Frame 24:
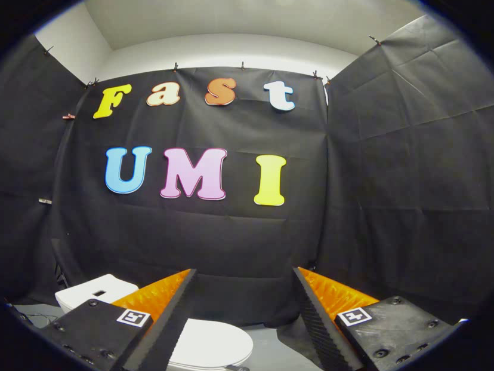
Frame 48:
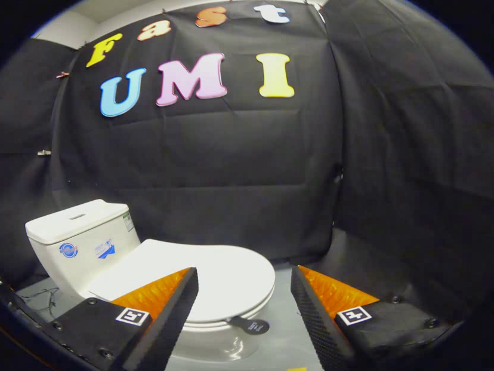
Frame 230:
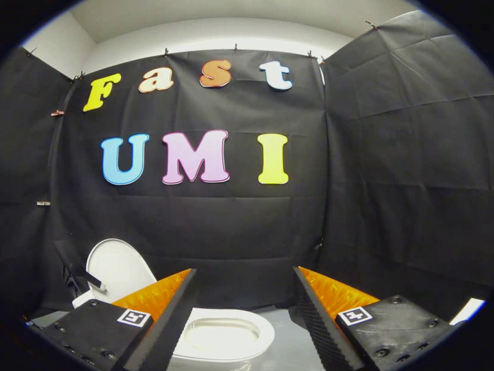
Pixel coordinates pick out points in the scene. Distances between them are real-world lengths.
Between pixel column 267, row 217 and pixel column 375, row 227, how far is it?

57.5 centimetres.

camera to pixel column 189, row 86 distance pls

101.0 centimetres.

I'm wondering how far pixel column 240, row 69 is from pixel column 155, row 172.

91.8 centimetres.

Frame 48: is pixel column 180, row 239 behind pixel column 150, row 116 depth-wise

Yep.

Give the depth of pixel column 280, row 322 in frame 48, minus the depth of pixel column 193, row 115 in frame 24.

-41.8 centimetres.

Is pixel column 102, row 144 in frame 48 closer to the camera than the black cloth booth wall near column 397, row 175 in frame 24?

Nope.

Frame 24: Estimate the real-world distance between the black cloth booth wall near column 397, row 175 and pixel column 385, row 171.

7.4 centimetres.

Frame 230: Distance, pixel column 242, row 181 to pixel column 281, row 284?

79.8 centimetres.

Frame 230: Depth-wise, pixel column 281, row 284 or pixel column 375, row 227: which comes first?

Pixel column 375, row 227.

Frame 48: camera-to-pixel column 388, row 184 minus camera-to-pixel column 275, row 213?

-37.8 centimetres.

